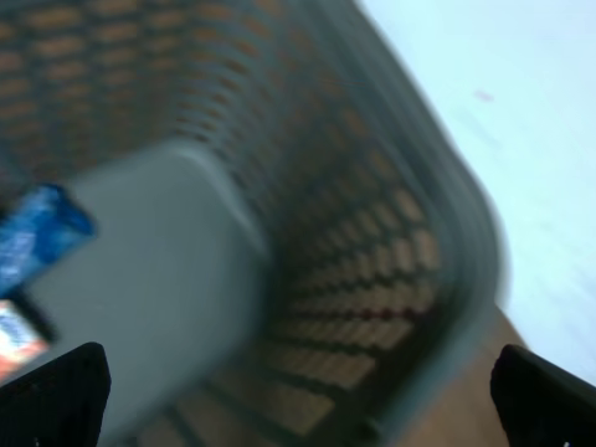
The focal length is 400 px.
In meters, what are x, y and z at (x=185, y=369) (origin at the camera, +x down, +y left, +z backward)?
(0.142, 0.109, -0.390)

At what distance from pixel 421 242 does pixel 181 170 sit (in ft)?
0.922

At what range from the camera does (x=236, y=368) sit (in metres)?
0.376

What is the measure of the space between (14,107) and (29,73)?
0.098ft

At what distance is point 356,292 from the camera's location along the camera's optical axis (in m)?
0.339

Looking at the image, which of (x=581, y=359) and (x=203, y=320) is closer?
(x=203, y=320)

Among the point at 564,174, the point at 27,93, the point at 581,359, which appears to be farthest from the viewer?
the point at 581,359

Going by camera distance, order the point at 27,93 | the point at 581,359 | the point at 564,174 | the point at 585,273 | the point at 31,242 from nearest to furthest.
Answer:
the point at 27,93 → the point at 31,242 → the point at 564,174 → the point at 585,273 → the point at 581,359

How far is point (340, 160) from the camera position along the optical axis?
0.323m

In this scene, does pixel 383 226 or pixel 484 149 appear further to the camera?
pixel 484 149

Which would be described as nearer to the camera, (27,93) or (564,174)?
(27,93)

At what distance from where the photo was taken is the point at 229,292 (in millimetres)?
431

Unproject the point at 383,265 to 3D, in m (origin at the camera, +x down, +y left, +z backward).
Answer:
(0.033, -0.067, -0.317)

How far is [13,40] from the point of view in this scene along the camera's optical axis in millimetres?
231

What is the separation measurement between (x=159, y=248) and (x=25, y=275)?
11.7 cm

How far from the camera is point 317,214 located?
0.374 meters

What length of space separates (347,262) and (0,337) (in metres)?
0.288

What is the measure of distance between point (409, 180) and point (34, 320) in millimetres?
339

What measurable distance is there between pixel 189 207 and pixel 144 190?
0.161 ft

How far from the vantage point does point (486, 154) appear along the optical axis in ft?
1.627

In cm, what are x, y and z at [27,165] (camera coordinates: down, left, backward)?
(-4.7, 22.2, -32.9)

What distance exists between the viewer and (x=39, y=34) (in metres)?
0.237

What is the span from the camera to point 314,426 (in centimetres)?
21.7
